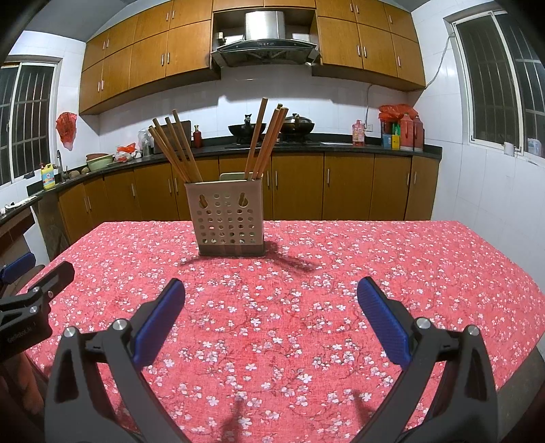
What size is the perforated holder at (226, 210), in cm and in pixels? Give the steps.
Physical size ~ 15.3 cm
Opposite edges: (223, 174), (226, 256)
Apparent size = sqrt((226 - 223)**2 + (256 - 174)**2) = 82 px
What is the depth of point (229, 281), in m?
0.311
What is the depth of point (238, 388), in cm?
15.3
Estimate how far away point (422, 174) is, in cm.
144.6
